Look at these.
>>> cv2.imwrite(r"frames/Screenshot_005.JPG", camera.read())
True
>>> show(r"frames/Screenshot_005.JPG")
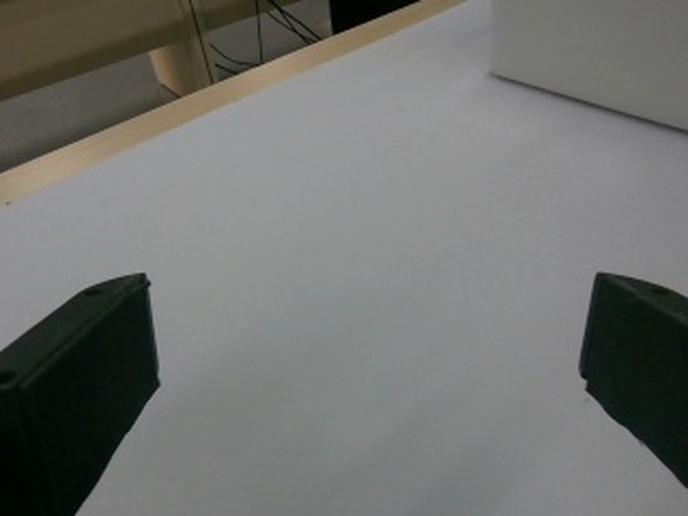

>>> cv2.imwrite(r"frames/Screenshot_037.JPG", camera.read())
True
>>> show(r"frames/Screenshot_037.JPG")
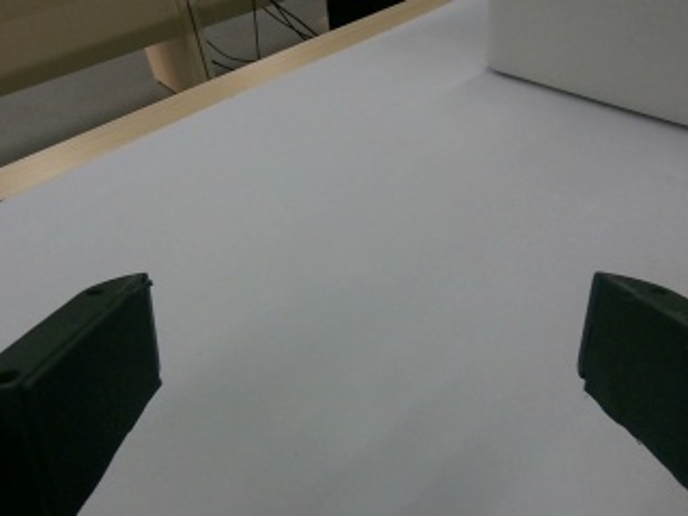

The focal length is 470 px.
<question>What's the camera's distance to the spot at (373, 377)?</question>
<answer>From the lens, the spot at (373, 377) is about 20.8 centimetres away.</answer>
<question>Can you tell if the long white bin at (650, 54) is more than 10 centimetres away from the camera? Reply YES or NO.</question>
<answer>YES</answer>
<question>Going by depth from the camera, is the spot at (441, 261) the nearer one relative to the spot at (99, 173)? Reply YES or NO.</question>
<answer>YES</answer>
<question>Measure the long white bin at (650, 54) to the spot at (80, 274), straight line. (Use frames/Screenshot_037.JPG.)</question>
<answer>The long white bin at (650, 54) and the spot at (80, 274) are 38.8 centimetres apart.</answer>
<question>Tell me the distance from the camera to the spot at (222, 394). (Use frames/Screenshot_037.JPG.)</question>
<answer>The distance between the lens and the spot at (222, 394) is 20.6 centimetres.</answer>
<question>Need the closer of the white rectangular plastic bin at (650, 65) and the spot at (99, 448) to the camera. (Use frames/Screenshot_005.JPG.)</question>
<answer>Comparing the white rectangular plastic bin at (650, 65) with the spot at (99, 448), the nearer to the camera is the spot at (99, 448).</answer>
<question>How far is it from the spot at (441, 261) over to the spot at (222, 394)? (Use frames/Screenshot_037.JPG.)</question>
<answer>The direct distance between the spot at (441, 261) and the spot at (222, 394) works out to 13.2 centimetres.</answer>
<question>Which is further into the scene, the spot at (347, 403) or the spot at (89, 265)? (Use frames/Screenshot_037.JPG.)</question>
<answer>From the camera's viewpoint, the farther of the spot at (347, 403) and the spot at (89, 265) is the spot at (89, 265).</answer>
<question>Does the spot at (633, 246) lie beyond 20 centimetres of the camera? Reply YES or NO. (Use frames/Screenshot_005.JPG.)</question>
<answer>YES</answer>
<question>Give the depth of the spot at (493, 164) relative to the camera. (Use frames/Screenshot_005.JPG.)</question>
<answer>Relative to the camera, the spot at (493, 164) sits at a depth of 32.2 centimetres.</answer>
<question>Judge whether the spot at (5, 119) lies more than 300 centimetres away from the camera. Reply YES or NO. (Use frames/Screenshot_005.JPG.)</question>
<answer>NO</answer>
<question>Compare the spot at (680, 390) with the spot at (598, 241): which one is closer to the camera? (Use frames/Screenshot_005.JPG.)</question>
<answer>Looking at the spot at (680, 390) and the spot at (598, 241), what sits nearer the lens is the spot at (680, 390).</answer>
